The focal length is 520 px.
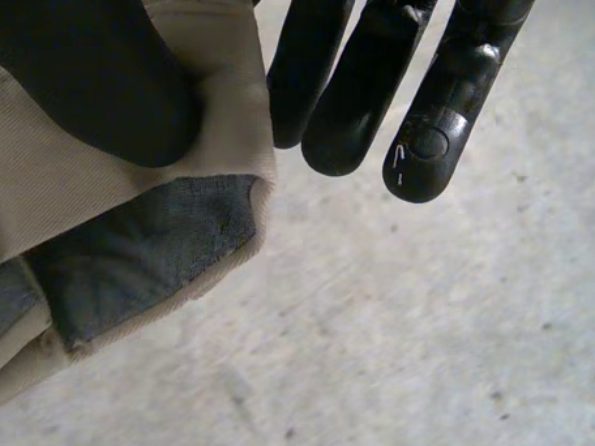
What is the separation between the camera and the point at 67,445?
0.453m

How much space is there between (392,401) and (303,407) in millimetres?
97

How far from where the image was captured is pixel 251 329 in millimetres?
532

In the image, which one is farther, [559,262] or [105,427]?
[559,262]

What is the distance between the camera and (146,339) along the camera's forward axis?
0.501m

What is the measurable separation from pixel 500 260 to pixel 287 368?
29.4cm

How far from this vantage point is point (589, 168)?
0.717 m

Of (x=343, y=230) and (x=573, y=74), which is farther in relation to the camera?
(x=573, y=74)

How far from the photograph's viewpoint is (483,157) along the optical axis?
2.206 ft

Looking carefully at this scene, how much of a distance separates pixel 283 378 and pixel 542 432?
0.986 feet

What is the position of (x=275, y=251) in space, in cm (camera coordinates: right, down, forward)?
(-2.4, 3.0, 56.2)

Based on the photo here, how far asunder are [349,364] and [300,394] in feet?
0.201

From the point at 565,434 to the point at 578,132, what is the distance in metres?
0.392

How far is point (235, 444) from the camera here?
500 millimetres

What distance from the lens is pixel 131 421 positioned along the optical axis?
475 millimetres

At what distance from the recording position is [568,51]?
76.3 cm

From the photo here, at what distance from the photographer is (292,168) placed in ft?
1.943

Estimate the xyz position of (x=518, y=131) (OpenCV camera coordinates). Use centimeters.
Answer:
(29.5, -12.4, 70.0)

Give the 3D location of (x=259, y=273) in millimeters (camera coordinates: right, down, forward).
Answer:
(-41, 53, 550)

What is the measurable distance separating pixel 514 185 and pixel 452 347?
0.753 ft
